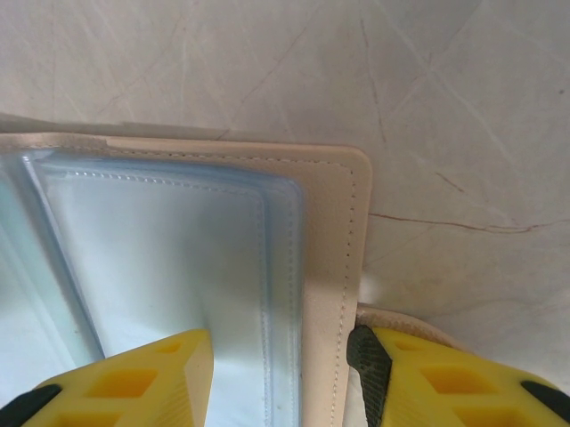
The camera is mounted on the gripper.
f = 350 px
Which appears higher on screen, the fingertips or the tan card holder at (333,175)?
the tan card holder at (333,175)

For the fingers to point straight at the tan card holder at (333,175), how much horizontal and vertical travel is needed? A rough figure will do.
right: 0 in and up: 2 in

